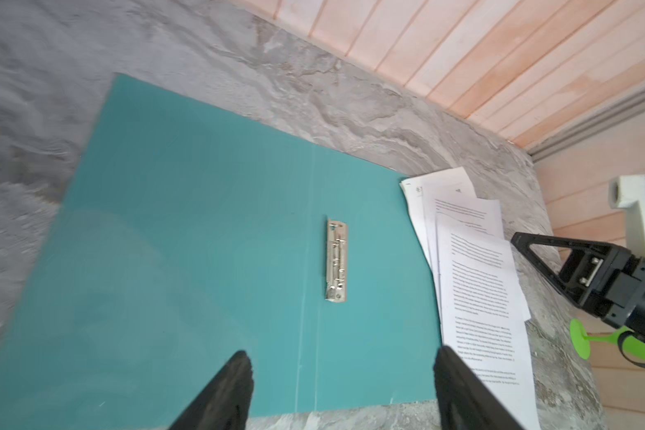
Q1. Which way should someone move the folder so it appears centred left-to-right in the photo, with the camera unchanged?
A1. Right

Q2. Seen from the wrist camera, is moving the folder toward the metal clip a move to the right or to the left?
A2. Right

